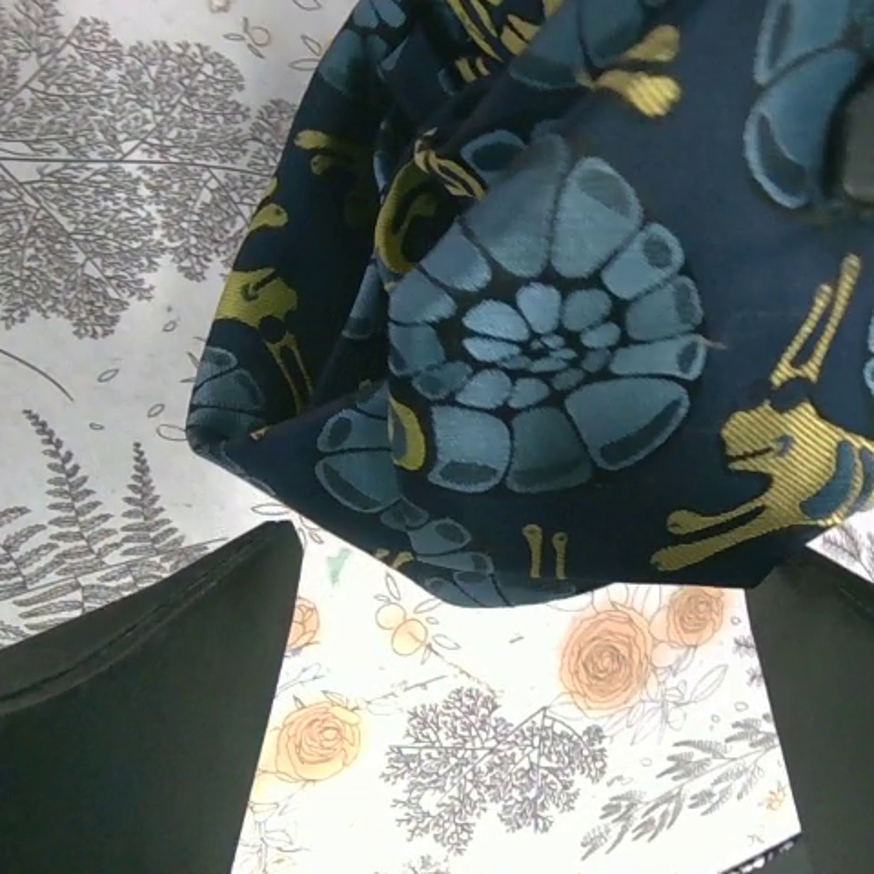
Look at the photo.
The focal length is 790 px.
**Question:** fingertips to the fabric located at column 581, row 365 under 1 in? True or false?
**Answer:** False.

